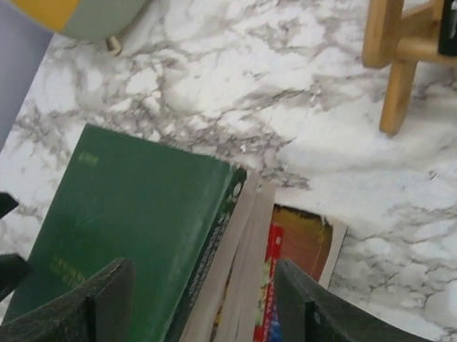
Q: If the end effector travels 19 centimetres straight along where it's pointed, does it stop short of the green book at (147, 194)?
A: no
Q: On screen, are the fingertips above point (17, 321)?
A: Yes.
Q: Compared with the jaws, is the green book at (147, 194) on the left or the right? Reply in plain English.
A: In this image, the green book at (147, 194) sits on the gripper's left.
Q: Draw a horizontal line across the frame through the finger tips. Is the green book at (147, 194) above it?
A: Yes.
